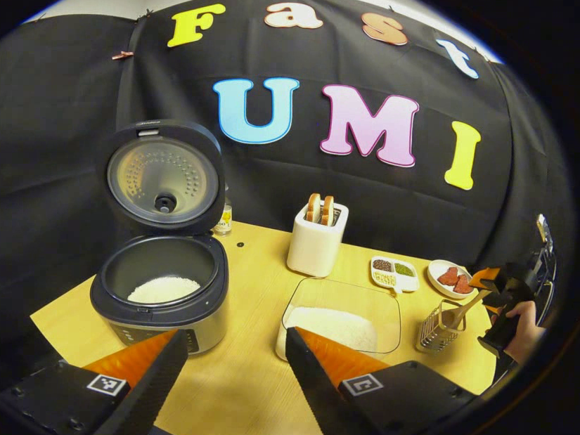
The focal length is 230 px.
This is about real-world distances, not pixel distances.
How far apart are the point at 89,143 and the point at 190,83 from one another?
52.6cm

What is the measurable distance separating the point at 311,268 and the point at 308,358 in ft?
1.559

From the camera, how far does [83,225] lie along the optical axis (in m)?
0.641

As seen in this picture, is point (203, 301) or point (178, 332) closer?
point (178, 332)

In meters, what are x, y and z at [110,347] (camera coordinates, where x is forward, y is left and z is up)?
(0.238, 0.306, -0.270)

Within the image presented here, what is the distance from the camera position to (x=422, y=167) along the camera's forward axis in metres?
0.711

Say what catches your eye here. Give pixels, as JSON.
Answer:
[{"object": "spoon", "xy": [467, 307]}, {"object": "chopstick holder", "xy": [439, 326]}]

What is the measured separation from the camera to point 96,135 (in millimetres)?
636

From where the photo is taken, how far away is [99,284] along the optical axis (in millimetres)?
235

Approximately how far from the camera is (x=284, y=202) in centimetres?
84.9

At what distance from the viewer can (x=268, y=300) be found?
472 millimetres

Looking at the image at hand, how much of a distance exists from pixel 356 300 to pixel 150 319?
42.0 cm

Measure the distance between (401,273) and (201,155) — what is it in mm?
635

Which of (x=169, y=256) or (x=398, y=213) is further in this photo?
(x=398, y=213)

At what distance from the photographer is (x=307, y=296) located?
0.473 meters

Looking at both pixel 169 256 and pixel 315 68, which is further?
pixel 315 68

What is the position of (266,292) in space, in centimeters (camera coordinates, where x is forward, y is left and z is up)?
(49.7, 5.0, -19.9)

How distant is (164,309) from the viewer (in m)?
0.234
